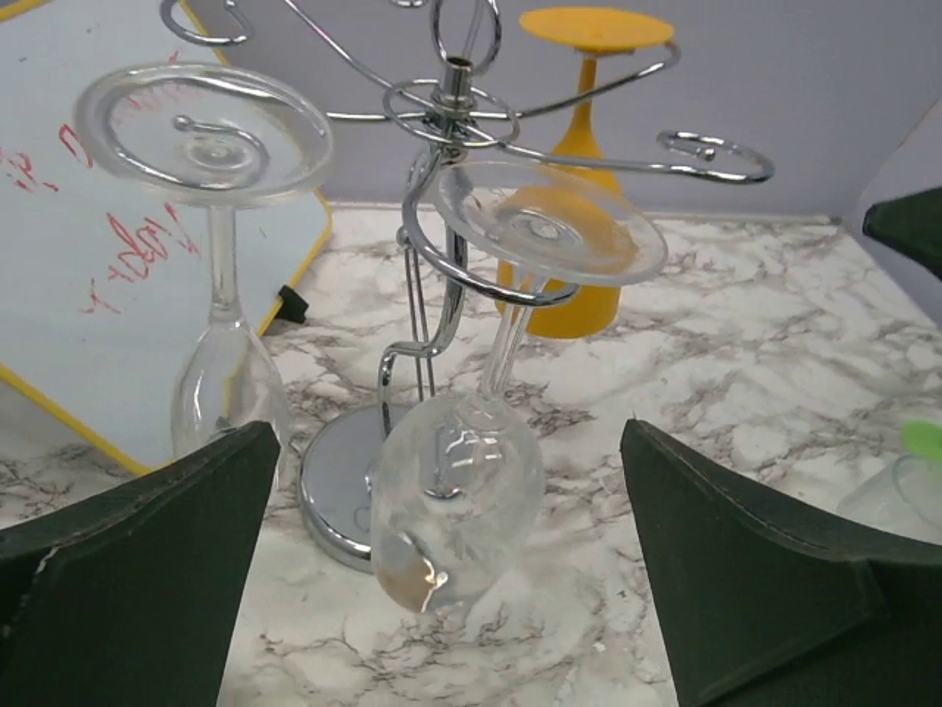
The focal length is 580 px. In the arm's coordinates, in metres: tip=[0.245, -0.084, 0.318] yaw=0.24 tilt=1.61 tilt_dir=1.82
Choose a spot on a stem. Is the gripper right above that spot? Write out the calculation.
Stem: at (221, 310)
Where the gripper would land: (375, 704)
Offset right in the picture: about -0.091 m
Offset up in the picture: about 0.091 m
Picture right, in the arm's axes = (cos(yaw), sin(yaw)) = (cos(0.24), sin(0.24)) = (0.971, 0.238)
Picture up, in the arm's axes = (-sin(yaw), cos(yaw)) = (-0.238, 0.971)
Move = offset right * picture right + offset up * picture up = -0.091 * (0.971, 0.238) + 0.091 * (-0.238, 0.971) = (-0.110, 0.067) m
Target = tip + move = (0.245, -0.084) + (-0.110, 0.067) = (0.135, -0.017) m
Distance to move = sqrt((-0.110)^2 + 0.067^2) = 0.129 m
Lined up (within 0.02 m)? 0.129 >= 0.02, so no
